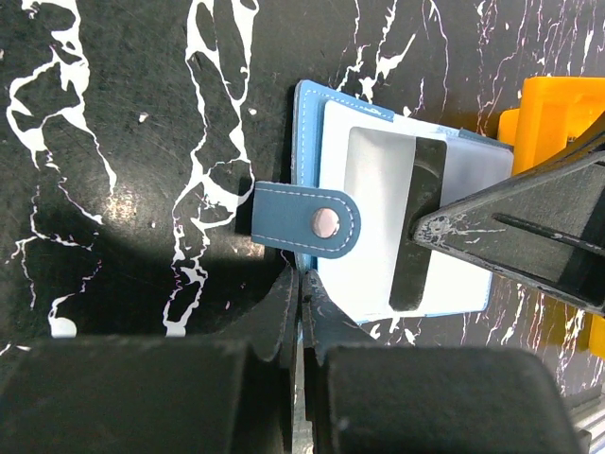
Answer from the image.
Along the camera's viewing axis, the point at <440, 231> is 16.8 centimeters out.
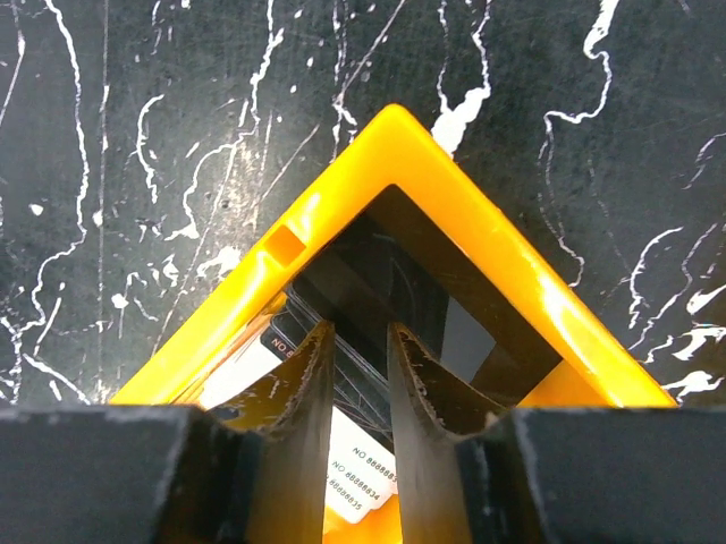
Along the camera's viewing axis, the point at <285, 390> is 8.9 centimeters out.
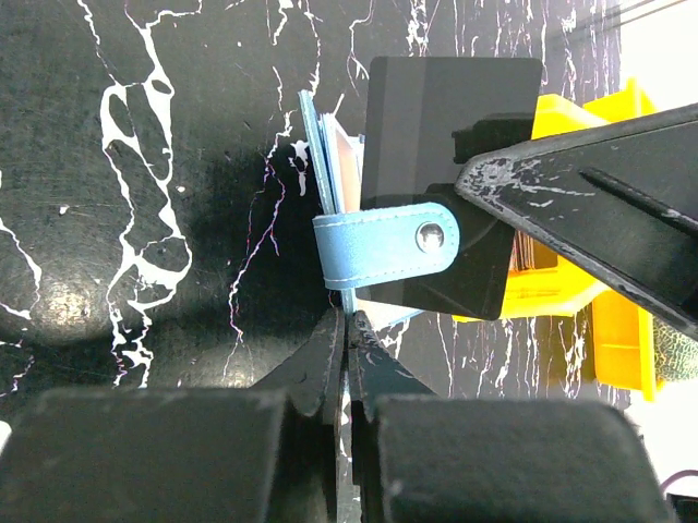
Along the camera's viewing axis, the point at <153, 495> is 3.0 centimeters out.
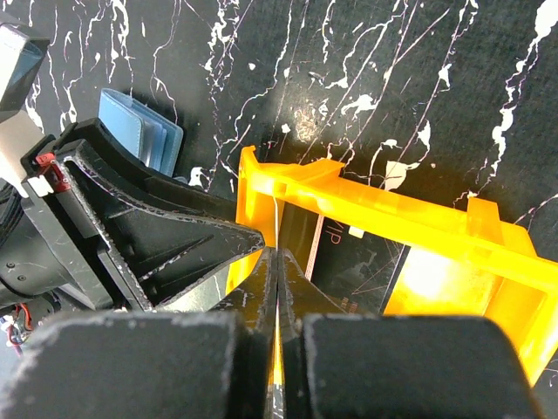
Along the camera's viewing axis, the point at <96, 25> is 28.5 centimeters out.
